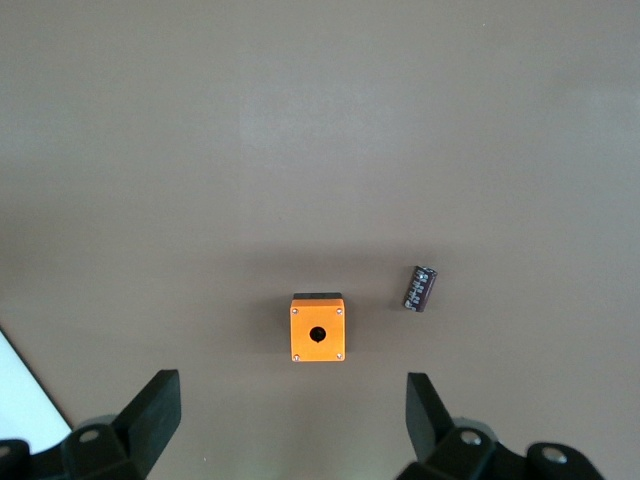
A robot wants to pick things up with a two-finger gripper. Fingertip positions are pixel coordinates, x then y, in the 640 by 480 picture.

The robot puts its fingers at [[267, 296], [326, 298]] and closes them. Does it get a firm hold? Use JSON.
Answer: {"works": false, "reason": "finger_hits_object"}

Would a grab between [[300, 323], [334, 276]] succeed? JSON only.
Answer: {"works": false, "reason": "finger_hits_object"}

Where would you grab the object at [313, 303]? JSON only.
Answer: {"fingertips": [[285, 325], [350, 324]]}

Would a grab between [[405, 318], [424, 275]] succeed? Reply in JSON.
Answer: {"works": false, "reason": "finger_hits_object"}

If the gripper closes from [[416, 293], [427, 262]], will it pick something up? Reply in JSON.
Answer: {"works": false, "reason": "finger_hits_object"}

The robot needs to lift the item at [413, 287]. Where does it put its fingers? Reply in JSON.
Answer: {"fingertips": [[403, 281], [433, 291]]}

